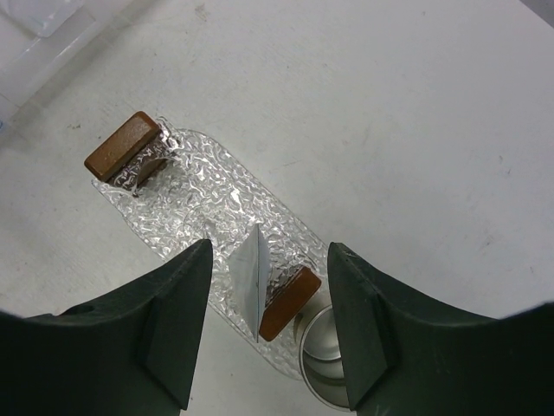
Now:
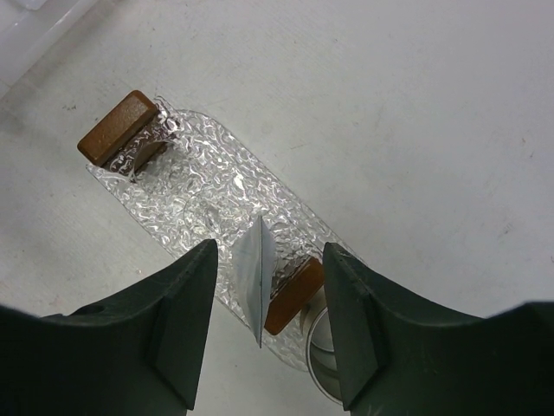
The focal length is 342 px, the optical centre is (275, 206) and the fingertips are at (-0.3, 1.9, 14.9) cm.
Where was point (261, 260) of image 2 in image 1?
[258, 264]
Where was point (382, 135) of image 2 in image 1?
[369, 153]
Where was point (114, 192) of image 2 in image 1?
[118, 206]
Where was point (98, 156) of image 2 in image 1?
[103, 172]
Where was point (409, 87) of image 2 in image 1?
[395, 108]
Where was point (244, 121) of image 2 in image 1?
[240, 140]
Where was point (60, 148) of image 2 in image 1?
[64, 165]
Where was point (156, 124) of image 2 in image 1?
[158, 142]
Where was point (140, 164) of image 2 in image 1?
[141, 180]
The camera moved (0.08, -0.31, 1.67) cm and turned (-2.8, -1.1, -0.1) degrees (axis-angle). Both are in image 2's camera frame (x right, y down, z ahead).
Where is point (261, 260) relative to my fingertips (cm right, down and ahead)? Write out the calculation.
In image 1: (258, 264)
Lens distortion: small
With the camera's turn undone = (258, 264) rotated by (2.8, 1.1, 0.1) degrees = (265, 247)
Disparity in y = 247 - 260 = -13 px
Pixels from centre = 247 - 206 = 41 px
Depth = (focal length * move down - pixels from centre * move ahead) / disparity = (342 * (-0.31) - 41 * 1.67) / (-13) = (-106.02 - 68.47) / (-13) = -174.49 / (-13) = 13.4 cm
Right of the camera = (x - centre x) * depth / focal length = (261 - 275) * 13.4 / 342 = -0.5 cm
Down from the camera = (y - centre y) * depth / focal length = (260 - 206) * 13.4 / 342 = 2.1 cm
From the fingertips = (right, down, depth) - fingertips = (-0.5, 2.1, 13.4) - (-0.3, 1.9, 14.9) = (-0.2, 0.2, -1.5) cm
Would closing now pinch that exact spot? maybe
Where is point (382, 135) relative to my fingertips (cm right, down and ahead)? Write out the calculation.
In image 1: (369, 153)
Lens distortion: small
With the camera's turn undone = (369, 153) rotated by (2.8, 1.1, 0.1) degrees = (377, 136)
Disparity in x = 377 - 382 = -5 px, too small to triangulate
Depth: about 32.9 cm
Right of the camera = (x - centre x) * depth / focal length = (382 - 275) * 32.9 / 342 = 10.3 cm
Down from the camera = (y - centre y) * depth / focal length = (135 - 206) * 32.9 / 342 = -6.8 cm
From the fingertips = (right, down, depth) - fingertips = (10.3, -6.8, 32.9) - (-0.3, 1.9, 14.9) = (10.6, -8.7, 18.0) cm
Would closing now pinch that exact spot? no
